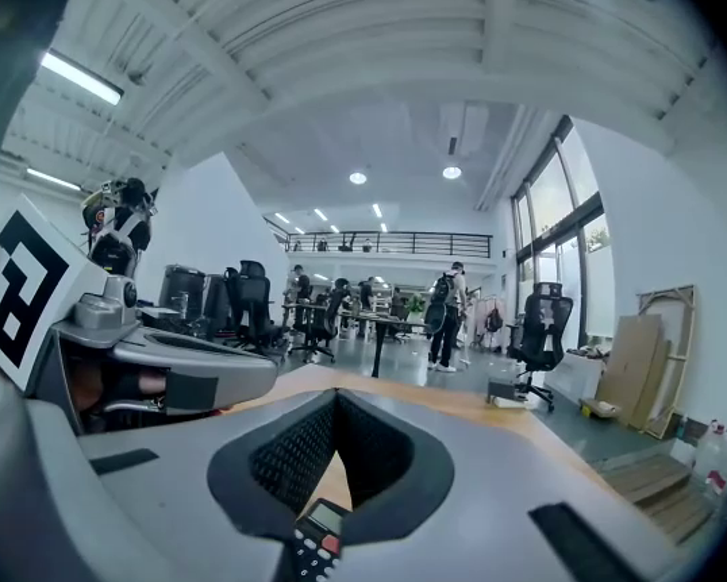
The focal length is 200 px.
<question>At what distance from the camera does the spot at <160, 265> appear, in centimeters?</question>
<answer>189</answer>
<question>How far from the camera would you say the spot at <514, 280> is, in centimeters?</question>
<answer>467</answer>
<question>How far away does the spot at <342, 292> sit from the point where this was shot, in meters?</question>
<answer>2.76</answer>
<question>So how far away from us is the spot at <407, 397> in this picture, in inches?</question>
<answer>30</answer>
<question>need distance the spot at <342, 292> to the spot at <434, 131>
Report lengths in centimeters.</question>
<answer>444</answer>
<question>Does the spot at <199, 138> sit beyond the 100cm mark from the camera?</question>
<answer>Yes</answer>
